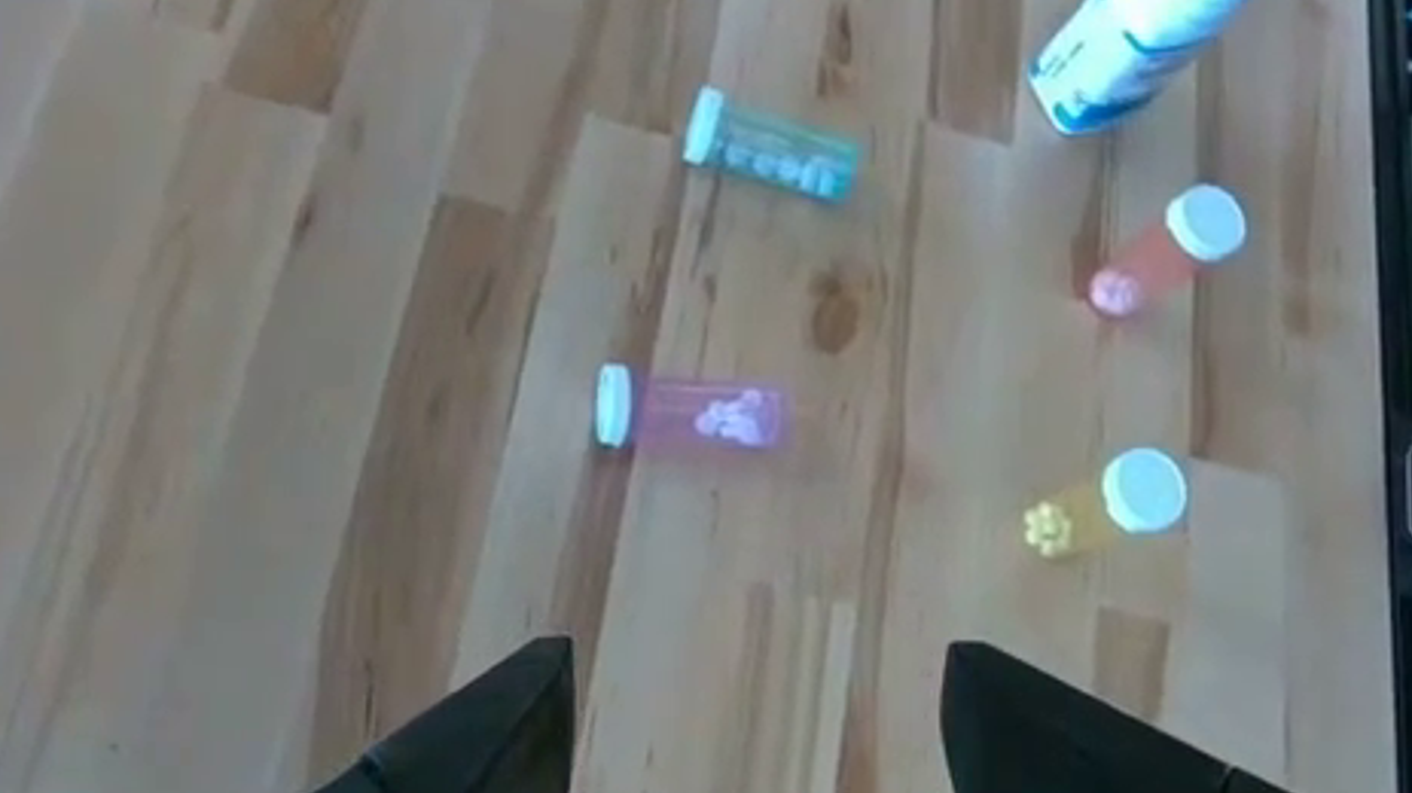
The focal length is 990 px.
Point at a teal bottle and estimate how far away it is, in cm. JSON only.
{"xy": [770, 147], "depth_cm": 37.5}
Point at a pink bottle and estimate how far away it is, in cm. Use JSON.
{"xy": [687, 419], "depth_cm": 35.5}
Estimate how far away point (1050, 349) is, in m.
0.397
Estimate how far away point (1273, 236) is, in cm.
43.6
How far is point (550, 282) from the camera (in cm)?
35.8
